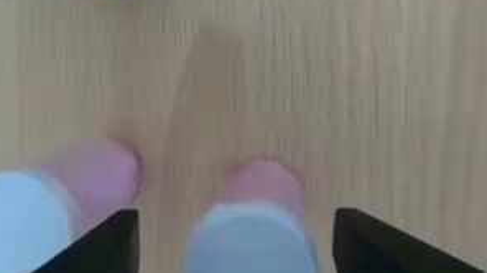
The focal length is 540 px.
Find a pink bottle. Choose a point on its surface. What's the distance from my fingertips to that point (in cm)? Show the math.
Where the fingertips would meet: at (249, 235), depth: about 10.9 cm
Pink bottle: at (249, 252), depth: about 10.1 cm
Forward = object depth - fingertip depth = 10.1 - 10.9 = -0.8 cm
Right of the fingertips: about -0.1 cm
Down from the fingertips: about 0.2 cm
Distance = sqrt(forward^2 + right^2 + down^2) = sqrt((-0.8)^2 + (-0.1)^2 + 0.2^2) = 0.8 cm
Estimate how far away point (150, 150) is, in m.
0.169
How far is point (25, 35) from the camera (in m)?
0.170
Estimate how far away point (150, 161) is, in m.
0.170
